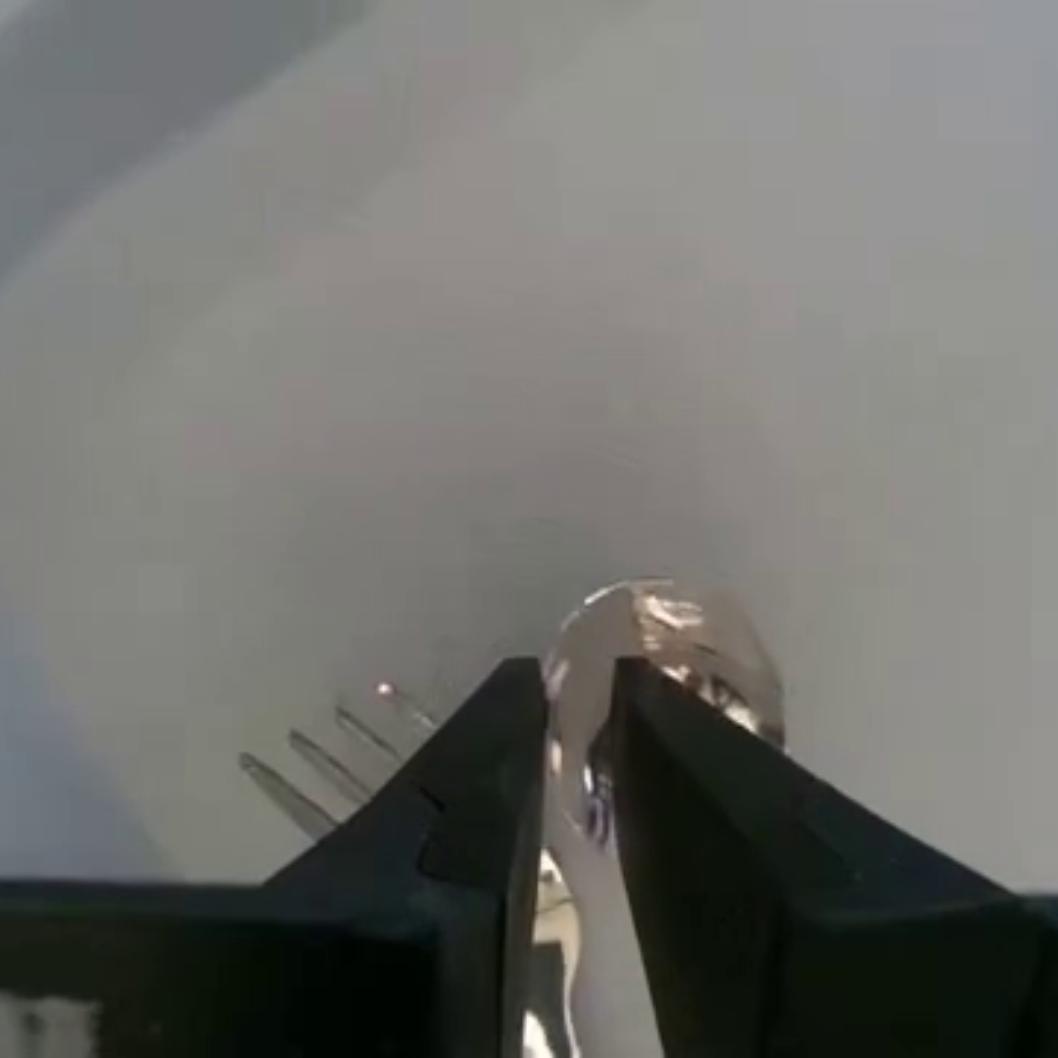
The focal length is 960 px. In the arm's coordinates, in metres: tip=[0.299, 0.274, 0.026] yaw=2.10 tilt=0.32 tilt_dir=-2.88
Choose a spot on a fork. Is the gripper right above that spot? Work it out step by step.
Fork: pixel (371, 750)
Where the gripper would land: (524, 657)
Gap right in the picture ~ -0.023 m
Gap up in the picture ~ -0.014 m
Picture right, in the arm's axes = (cos(yaw), sin(yaw)) = (cos(2.10), sin(2.10)) = (-0.505, 0.863)
Picture up, in the arm's axes = (-sin(yaw), cos(yaw)) = (-0.863, -0.505)
Move = gap right * picture right + gap up * picture up = -0.023 * (-0.505, 0.863) + (-0.014) * (-0.863, -0.505) = (0.024, -0.013) m
Goal = tip + move = (0.299, 0.274) + (0.024, -0.013) = (0.323, 0.261) m
Distance to move = sqrt(0.024**2 + (-0.013)**2) = 0.027 m
Lined up (within 0.02 m)? 0.027 >= 0.02, so no
